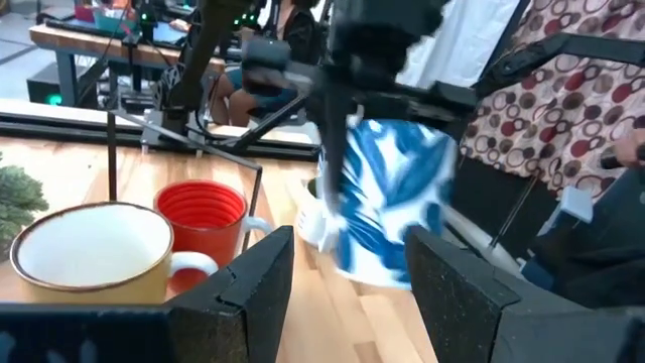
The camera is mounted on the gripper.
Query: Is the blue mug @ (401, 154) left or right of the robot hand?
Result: right
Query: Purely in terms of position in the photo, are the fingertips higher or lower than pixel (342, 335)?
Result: Higher
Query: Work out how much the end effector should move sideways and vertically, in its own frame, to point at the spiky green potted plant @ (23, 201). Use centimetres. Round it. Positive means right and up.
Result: -34, -8
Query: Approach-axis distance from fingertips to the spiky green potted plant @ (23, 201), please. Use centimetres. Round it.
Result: 22
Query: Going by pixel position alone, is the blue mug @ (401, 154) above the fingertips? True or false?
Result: True
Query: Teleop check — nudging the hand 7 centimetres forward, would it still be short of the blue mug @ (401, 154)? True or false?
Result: True
